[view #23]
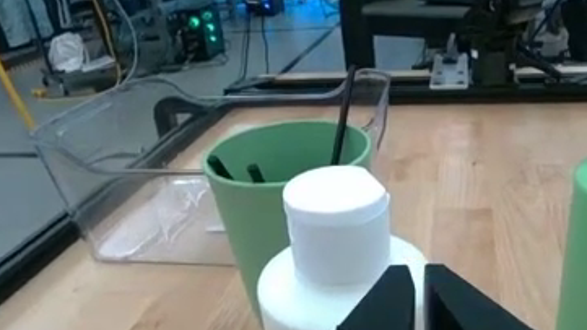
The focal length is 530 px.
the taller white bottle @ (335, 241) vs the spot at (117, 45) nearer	the taller white bottle @ (335, 241)
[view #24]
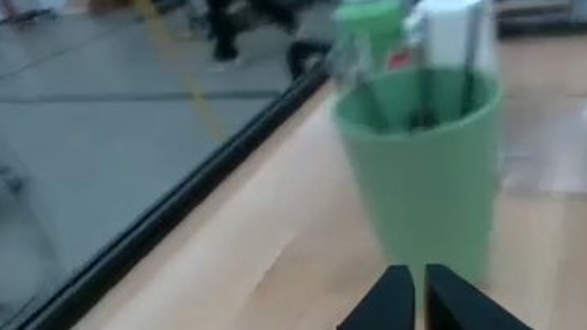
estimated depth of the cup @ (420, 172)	9.6 inches
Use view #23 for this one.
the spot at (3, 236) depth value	88.8 inches
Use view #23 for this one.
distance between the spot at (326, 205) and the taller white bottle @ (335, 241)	0.4 inches
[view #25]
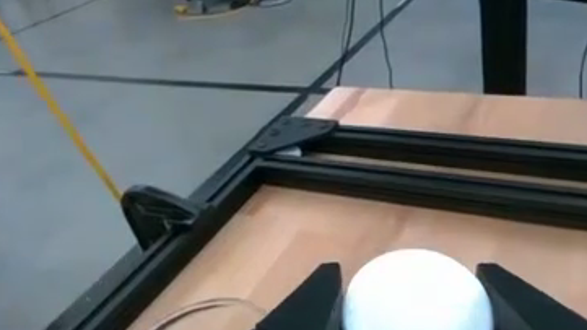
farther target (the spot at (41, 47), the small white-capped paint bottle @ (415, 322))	the spot at (41, 47)
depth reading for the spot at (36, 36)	127.8 inches
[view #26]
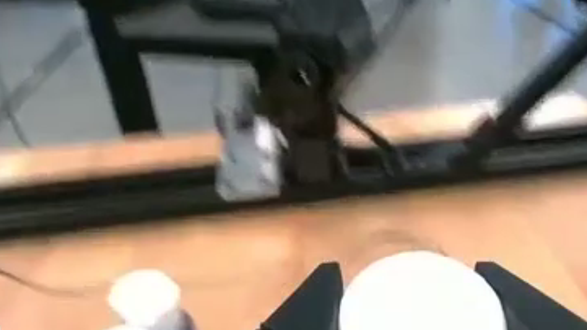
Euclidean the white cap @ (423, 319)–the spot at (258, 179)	16.6 inches
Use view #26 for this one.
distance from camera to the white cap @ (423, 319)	3.1 inches
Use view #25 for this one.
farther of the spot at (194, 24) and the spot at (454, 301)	the spot at (194, 24)
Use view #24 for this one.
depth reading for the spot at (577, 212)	13.1 inches
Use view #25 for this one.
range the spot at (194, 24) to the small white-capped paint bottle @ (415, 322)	117.0 inches
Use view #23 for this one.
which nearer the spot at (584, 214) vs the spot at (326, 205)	the spot at (326, 205)
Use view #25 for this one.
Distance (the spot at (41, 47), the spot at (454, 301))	132.8 inches
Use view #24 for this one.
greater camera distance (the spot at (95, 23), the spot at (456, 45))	the spot at (95, 23)
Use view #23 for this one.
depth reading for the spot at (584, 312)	7.5 inches
